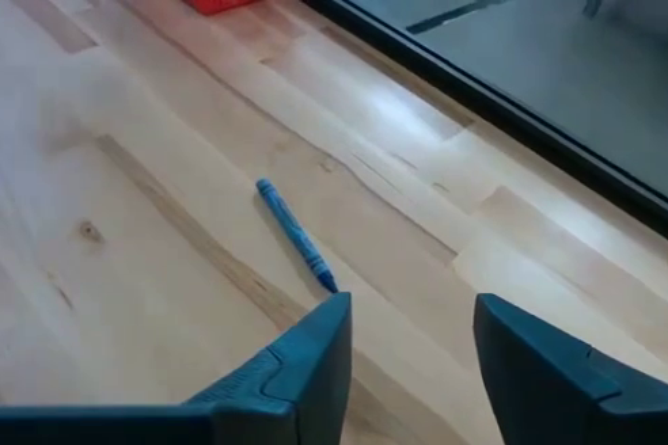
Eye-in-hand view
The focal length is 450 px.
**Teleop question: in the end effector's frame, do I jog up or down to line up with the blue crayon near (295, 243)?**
down

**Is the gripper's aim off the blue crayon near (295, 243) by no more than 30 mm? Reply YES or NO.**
NO.

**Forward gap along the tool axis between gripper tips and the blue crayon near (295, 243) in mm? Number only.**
148

